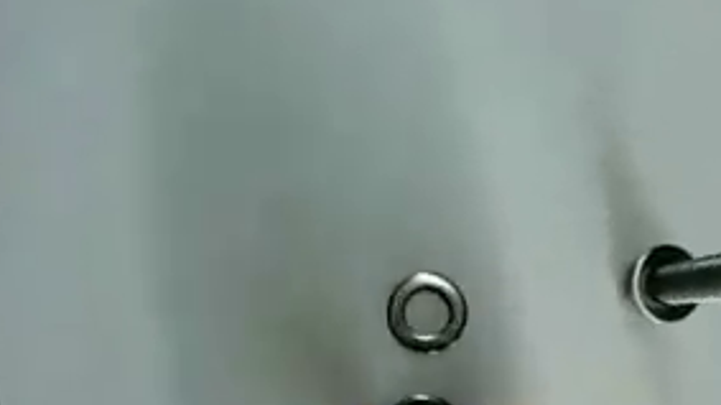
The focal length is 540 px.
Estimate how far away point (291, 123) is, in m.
0.136
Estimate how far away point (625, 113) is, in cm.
13.4
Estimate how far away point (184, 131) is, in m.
0.136
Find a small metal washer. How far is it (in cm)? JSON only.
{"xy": [426, 284], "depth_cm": 12.5}
